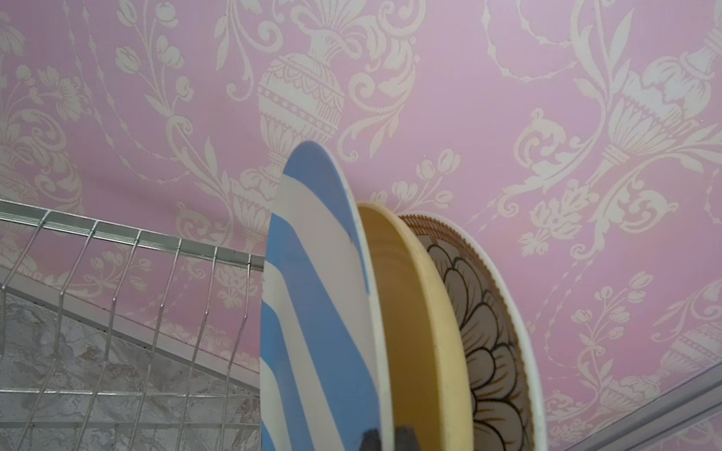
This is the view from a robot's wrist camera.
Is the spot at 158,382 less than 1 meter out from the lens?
yep
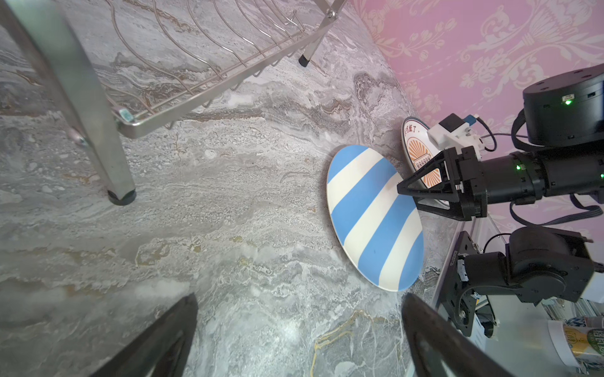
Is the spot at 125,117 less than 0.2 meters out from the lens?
yep
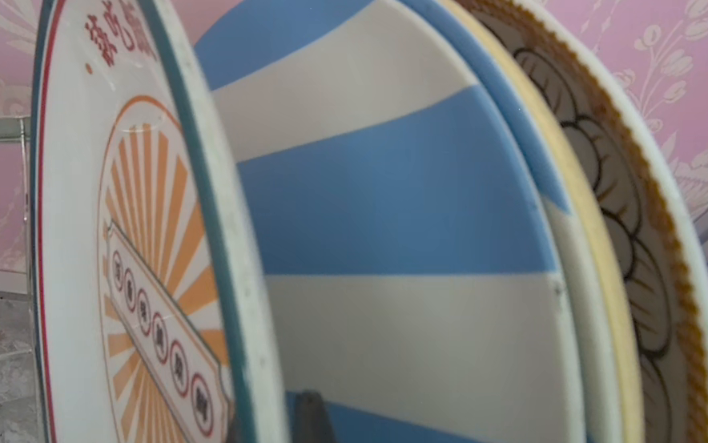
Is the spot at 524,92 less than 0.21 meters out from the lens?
yep
